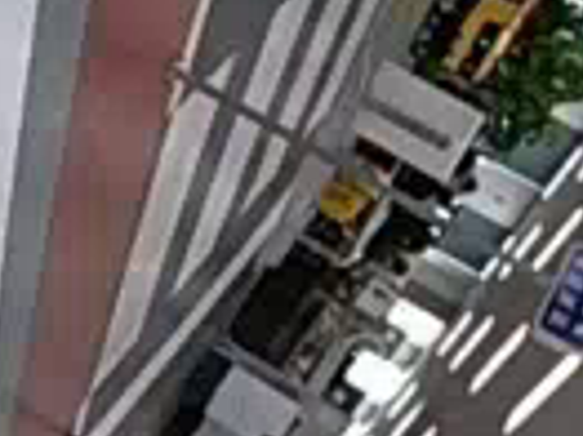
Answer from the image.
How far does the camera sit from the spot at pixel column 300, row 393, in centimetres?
Looks like 995.3 cm.

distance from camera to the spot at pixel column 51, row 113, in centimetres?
Estimated at 286.8 cm.

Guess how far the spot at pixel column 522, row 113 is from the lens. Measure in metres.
Depth: 11.210 m.

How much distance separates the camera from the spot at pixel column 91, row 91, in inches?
The depth is 120.9 in.

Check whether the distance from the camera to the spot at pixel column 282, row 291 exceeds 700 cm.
Yes.

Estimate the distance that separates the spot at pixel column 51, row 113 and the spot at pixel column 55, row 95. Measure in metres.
Just about 0.077 m.

